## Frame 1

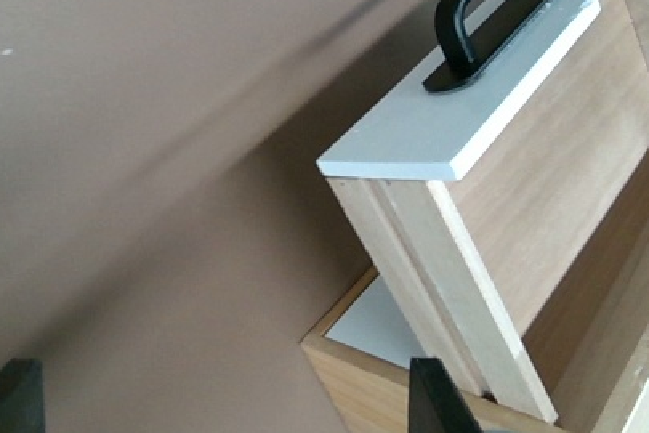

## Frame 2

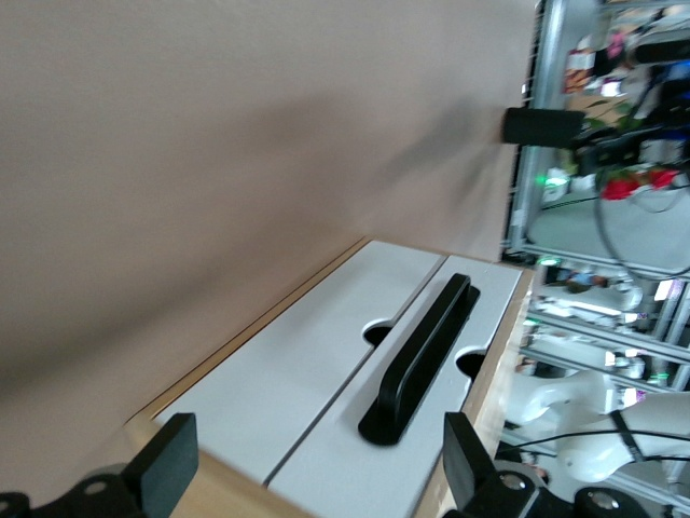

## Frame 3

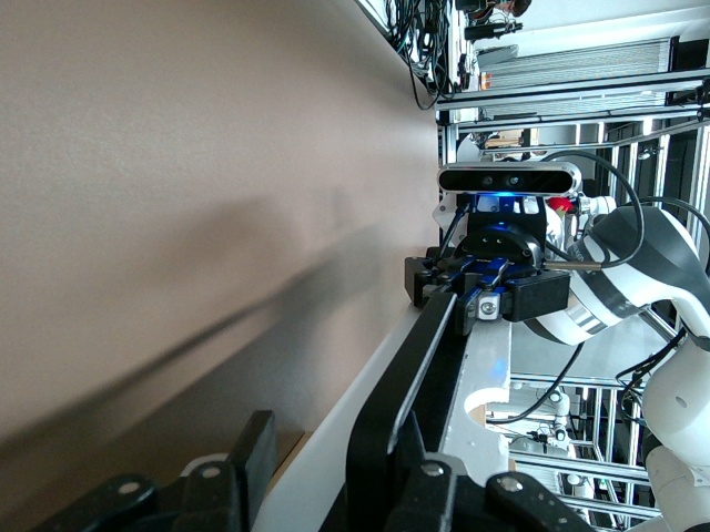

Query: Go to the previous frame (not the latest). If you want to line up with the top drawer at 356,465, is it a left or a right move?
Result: Right.
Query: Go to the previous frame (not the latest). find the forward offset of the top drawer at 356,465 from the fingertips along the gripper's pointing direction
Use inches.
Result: 3.4 inches.
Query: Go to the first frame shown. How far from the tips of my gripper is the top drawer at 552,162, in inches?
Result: 12.5 inches.
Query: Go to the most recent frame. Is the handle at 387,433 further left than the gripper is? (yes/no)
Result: No.
